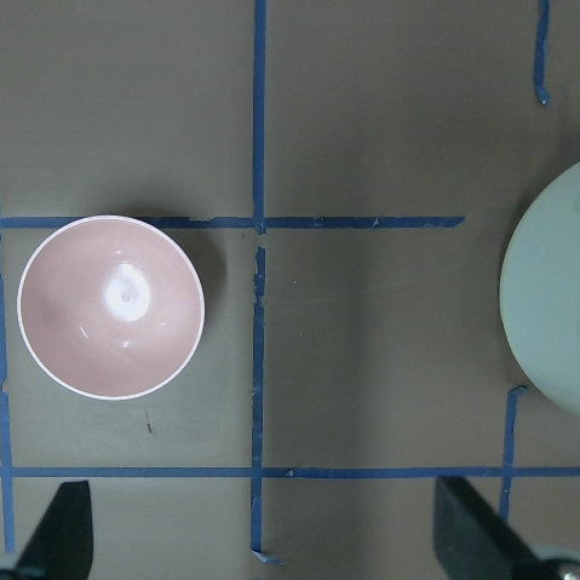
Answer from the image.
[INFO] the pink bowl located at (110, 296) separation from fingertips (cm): 37.0
